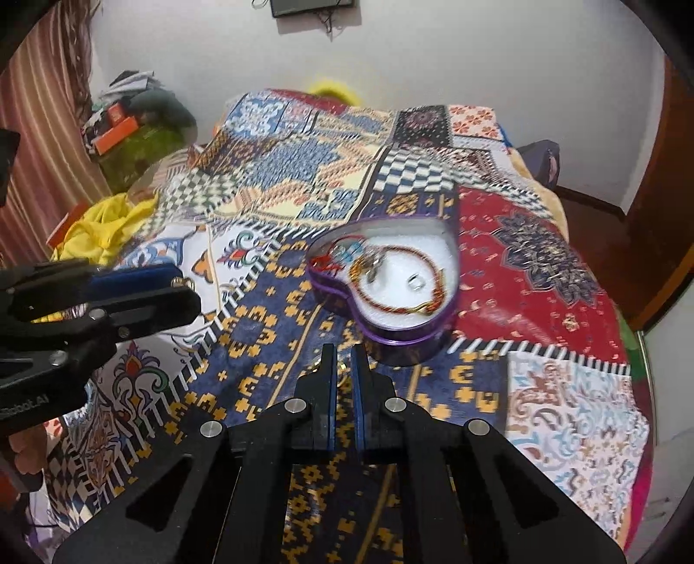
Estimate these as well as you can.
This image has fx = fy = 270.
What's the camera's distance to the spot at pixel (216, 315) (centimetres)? About 18.4 cm.
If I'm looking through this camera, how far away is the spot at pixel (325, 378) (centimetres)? 9.3 cm from the camera.
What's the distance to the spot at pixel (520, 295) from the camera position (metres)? Close to 0.152 m.
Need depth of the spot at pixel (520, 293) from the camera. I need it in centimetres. The camera is 15.3 cm from the spot at pixel (520, 293).
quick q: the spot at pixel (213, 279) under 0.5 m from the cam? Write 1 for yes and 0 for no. 1
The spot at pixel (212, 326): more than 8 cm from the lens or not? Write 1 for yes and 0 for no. 1
